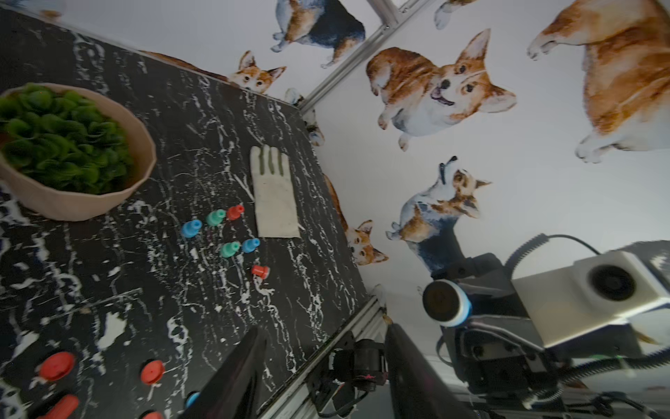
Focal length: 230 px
the white glove measured length - 24.4 cm
the white glove/the beige pot farther from lens - the white glove
